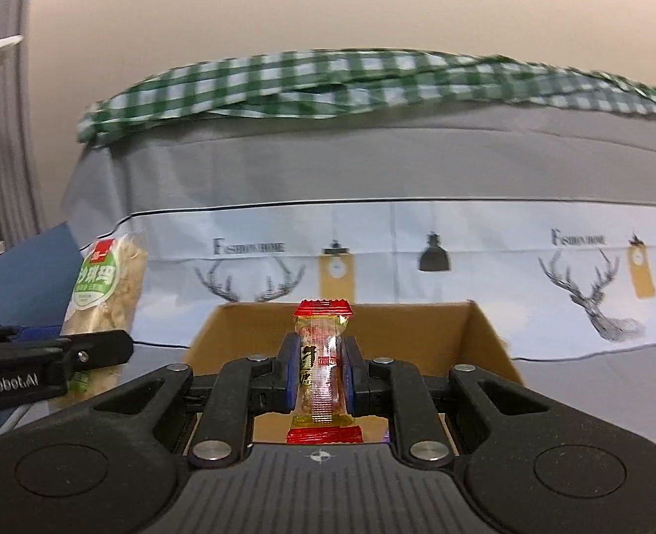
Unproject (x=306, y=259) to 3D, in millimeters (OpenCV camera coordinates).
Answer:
(-37, -12, 636)

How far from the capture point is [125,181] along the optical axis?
622 millimetres

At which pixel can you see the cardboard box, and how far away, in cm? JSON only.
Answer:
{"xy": [488, 336], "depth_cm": 32.8}

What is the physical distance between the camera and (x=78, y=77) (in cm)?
73.1

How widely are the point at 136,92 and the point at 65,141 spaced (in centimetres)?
41.8

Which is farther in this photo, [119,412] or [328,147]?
[328,147]

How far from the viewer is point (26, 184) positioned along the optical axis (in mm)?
797

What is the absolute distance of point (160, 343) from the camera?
0.51 metres

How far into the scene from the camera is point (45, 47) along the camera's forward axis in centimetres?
69.0

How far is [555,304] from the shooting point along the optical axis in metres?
0.55

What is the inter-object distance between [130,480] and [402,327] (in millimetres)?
362

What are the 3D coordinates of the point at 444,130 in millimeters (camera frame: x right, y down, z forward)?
(205, -239, 593)

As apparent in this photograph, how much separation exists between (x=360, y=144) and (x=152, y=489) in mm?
618

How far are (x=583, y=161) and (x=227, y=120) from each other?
27.13 inches

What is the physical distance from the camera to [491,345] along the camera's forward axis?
1.039 ft

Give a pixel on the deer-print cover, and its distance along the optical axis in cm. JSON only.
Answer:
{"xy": [424, 242], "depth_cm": 61.2}

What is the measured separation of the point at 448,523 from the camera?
4.0cm

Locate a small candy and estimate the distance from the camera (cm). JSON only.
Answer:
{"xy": [323, 370], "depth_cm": 12.9}

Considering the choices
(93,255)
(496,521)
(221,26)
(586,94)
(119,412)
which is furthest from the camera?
(221,26)

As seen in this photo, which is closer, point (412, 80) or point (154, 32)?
point (412, 80)
